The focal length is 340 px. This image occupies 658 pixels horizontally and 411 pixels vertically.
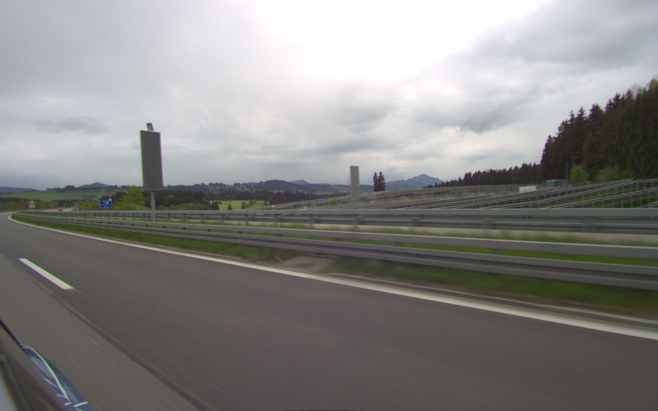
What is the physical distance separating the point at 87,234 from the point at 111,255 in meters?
12.5

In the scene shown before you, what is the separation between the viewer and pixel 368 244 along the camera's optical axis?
29.0ft

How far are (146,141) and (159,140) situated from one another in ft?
2.39

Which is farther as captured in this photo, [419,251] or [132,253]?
[132,253]

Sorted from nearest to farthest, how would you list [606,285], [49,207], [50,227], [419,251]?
[606,285] → [419,251] → [50,227] → [49,207]

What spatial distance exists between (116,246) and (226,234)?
6850mm

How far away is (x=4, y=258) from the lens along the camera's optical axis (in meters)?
11.4

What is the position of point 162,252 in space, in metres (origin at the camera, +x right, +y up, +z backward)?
(-5.93, -1.72, -12.56)

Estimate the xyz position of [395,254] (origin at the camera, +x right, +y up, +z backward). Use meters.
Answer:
(1.49, -1.02, -7.09)

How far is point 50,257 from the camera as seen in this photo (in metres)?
11.5

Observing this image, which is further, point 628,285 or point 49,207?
point 49,207

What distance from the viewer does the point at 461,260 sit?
20.3 ft

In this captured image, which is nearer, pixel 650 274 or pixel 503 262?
pixel 650 274

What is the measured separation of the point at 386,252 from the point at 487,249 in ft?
6.34

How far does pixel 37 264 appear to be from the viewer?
963cm

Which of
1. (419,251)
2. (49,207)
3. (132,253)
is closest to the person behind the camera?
(419,251)

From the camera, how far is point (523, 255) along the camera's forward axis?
5.50 meters

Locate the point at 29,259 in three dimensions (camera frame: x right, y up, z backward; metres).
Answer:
(-9.41, -1.71, -10.92)

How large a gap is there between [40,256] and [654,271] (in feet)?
51.2

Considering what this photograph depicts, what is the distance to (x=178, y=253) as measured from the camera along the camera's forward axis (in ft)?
39.9

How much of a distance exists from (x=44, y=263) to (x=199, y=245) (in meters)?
4.27

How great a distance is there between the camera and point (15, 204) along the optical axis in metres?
54.8

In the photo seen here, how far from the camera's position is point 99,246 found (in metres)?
15.1
